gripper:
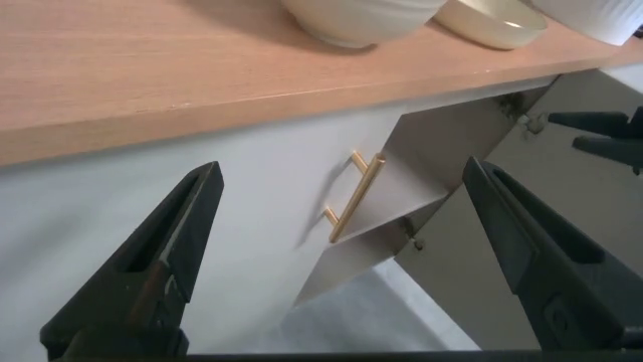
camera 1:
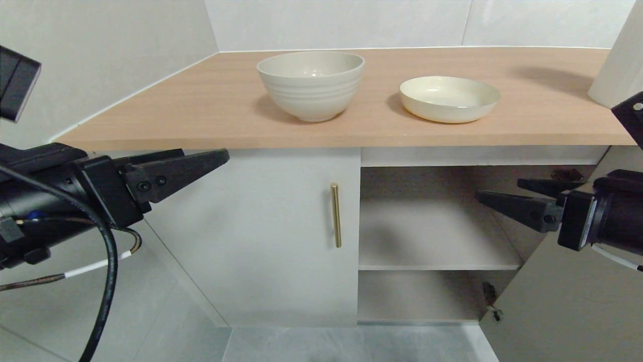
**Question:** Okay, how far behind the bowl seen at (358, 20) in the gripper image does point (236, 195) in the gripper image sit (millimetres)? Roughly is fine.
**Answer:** 80 mm

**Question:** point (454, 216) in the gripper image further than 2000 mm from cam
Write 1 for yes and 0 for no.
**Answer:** 0

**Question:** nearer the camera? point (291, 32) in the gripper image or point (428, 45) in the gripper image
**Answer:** point (291, 32) in the gripper image

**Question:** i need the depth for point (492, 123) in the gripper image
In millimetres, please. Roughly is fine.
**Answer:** 622 mm

